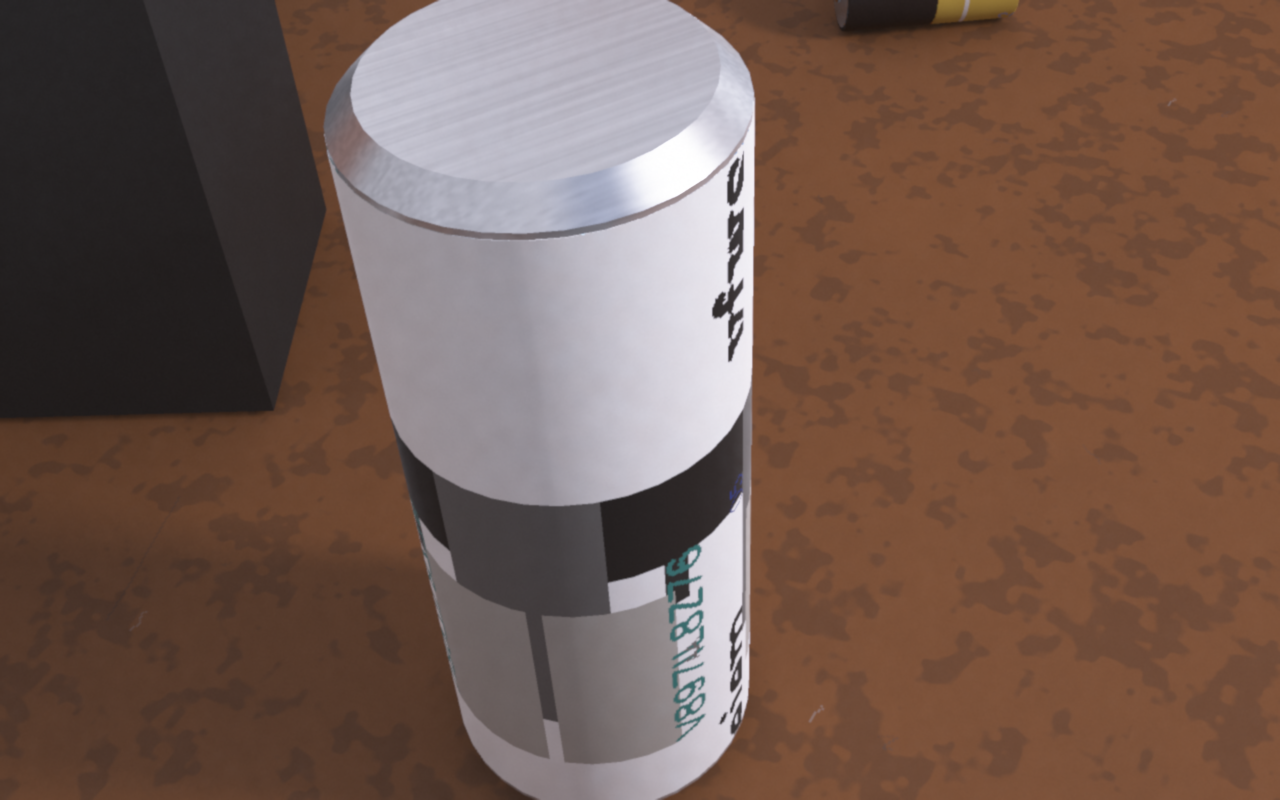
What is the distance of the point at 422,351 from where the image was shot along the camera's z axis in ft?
0.593

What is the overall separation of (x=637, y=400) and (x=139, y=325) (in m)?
0.165

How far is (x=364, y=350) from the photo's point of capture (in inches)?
13.48

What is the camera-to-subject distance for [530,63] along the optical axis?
0.586 ft

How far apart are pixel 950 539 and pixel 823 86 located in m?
0.166

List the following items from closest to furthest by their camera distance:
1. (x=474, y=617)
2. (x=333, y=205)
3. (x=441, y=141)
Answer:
(x=441, y=141), (x=474, y=617), (x=333, y=205)

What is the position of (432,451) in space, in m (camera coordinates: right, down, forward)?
(-0.028, 0.007, 0.195)

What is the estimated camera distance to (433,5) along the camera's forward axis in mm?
190

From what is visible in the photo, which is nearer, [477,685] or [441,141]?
[441,141]

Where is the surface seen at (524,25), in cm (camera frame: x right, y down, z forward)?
(-1.5, -4.7, 18.5)

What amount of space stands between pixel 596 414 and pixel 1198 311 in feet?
0.681

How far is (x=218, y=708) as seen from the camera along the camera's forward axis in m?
0.274

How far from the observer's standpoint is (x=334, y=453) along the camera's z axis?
0.319 metres

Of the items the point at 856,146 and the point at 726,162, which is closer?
the point at 726,162

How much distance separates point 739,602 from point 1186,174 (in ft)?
0.685

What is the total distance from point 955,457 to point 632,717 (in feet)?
0.364

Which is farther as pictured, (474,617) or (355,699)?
(355,699)

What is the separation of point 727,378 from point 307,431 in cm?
15.6

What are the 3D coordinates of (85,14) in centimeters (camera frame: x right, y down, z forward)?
(-9.8, -6.8, 25.7)

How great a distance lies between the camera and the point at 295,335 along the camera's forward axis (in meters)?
0.347

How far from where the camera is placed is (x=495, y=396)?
0.180 m

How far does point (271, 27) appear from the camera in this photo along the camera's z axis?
333 millimetres

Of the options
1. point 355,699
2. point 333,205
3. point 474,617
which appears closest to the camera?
point 474,617
